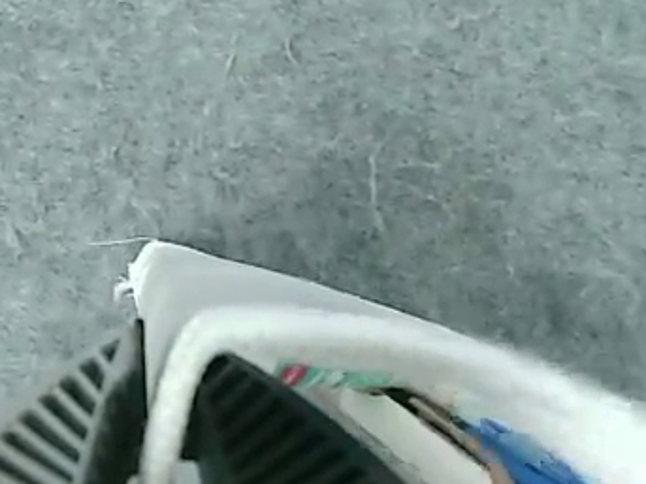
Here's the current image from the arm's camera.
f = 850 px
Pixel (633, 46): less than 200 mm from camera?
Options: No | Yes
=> No
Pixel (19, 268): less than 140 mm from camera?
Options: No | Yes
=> No
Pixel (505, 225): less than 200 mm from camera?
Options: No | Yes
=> No
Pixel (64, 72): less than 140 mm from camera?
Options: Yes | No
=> No
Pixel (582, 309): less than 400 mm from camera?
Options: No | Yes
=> Yes
